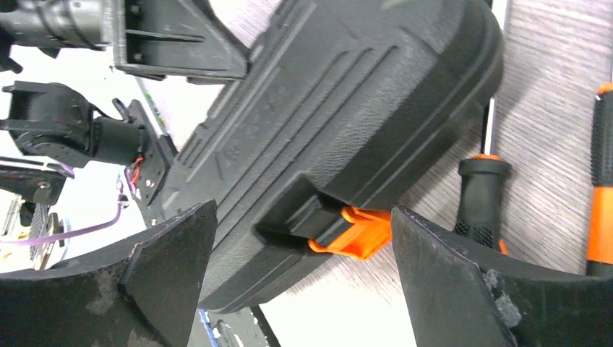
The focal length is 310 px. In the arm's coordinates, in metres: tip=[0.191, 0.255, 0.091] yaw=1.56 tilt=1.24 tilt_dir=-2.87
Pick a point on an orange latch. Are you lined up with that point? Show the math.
Orange latch: pixel (354, 234)
Spot straight below the gripper: (316, 212)
Gap right in the image ~ 0.001 m
Gap up in the image ~ -0.010 m
Image right, in the arm's axes = (cos(yaw), sin(yaw)) = (cos(1.56), sin(1.56)) = (0.011, 1.000)
Image up, in the arm's axes = (-sin(yaw), cos(yaw)) = (-1.000, 0.011)
Move = gap right * image right + gap up * image up = 0.001 * (0.011, 1.000) + (-0.010) * (-1.000, 0.011) = (0.010, 0.001) m
New position = tip + move = (0.191, 0.255) + (0.010, 0.001) = (0.201, 0.256) m
Length of the move = sqrt(0.010**2 + 0.001**2) = 0.010 m
Lined up (within 0.02 m)? 0.010 < 0.02, so yes
